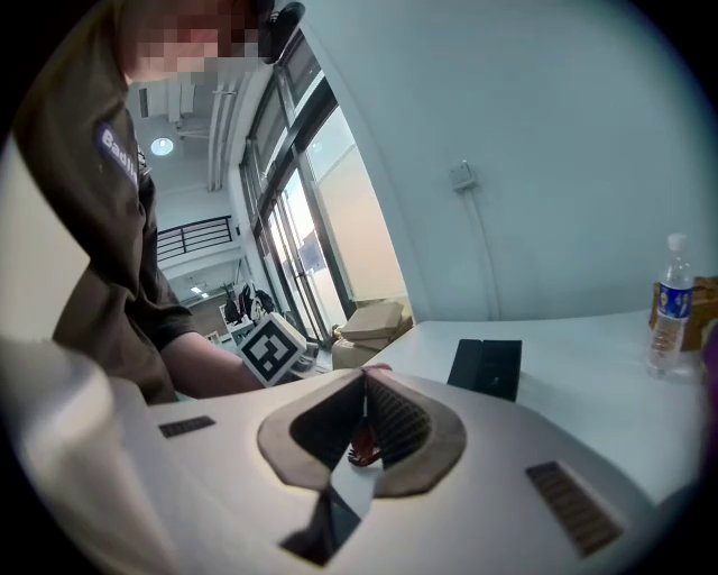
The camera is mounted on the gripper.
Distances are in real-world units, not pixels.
- est. distance point x=265, y=289 to point x=264, y=139: 2.909 m
- point x=212, y=265 depth estimate: 3.198 m
- range to point x=512, y=309: 0.482 m
- point x=346, y=331 depth: 0.775 m
- camera proximity point x=331, y=410 vs point x=408, y=197: Point x=331, y=410
